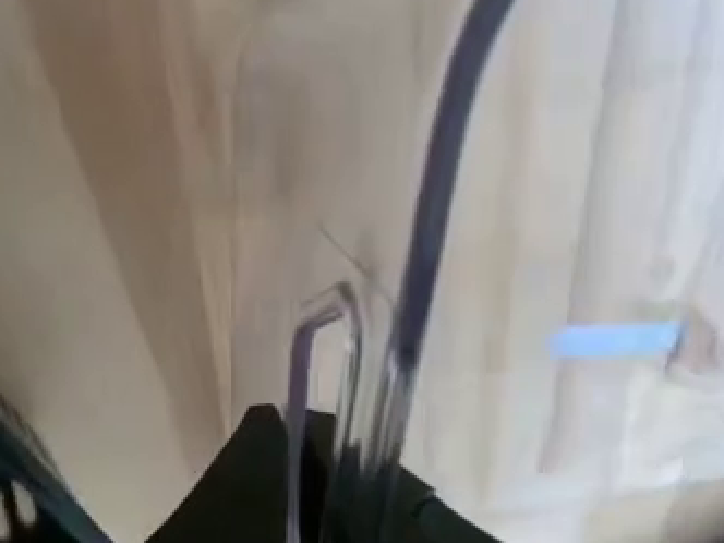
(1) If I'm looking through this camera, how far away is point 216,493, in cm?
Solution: The camera is 7.2 centimeters from point 216,493.
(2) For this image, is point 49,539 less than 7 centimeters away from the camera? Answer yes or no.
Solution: No
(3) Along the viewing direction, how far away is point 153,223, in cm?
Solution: 15.9 centimeters or so.
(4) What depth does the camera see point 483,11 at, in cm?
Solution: It's about 18.2 centimeters away.
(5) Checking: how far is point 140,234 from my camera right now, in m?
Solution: That's 0.158 meters.
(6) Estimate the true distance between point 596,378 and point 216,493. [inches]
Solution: Looks like 8.6 inches.
